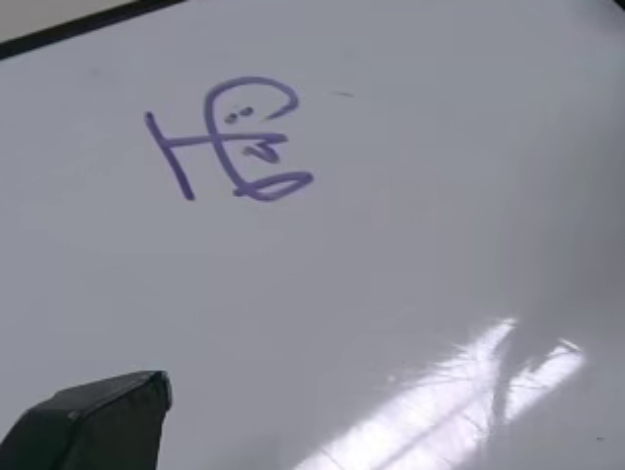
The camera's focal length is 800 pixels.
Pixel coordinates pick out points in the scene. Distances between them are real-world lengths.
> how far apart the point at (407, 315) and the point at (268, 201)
Approx. 4.4 cm
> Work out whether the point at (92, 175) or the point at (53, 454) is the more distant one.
The point at (92, 175)
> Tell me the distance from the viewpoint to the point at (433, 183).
Approx. 20.8 cm
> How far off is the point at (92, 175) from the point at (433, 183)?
Approx. 8.4 cm
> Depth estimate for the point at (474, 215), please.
Approx. 20.4 cm
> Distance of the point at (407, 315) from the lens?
Approx. 18.4 cm
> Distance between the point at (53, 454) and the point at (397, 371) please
Approx. 11.1 cm
